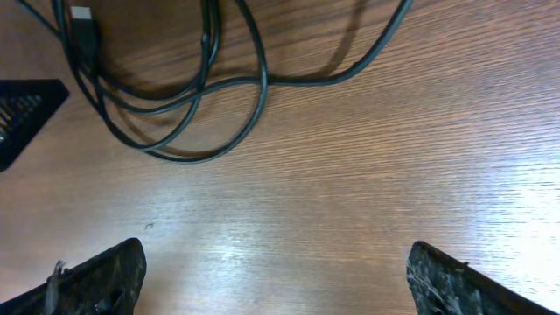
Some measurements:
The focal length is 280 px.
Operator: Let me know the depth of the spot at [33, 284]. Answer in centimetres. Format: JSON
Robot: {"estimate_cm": 50.2}
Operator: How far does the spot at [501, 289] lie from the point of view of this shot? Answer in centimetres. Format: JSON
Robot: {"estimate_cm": 6.3}
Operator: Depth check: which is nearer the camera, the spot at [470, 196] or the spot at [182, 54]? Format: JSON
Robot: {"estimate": "spot at [470, 196]"}
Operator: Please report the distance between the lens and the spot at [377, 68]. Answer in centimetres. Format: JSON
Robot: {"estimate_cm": 18.7}
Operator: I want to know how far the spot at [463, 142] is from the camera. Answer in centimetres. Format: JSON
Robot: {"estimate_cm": 18.2}
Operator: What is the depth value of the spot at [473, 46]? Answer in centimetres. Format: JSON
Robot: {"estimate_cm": 16.5}
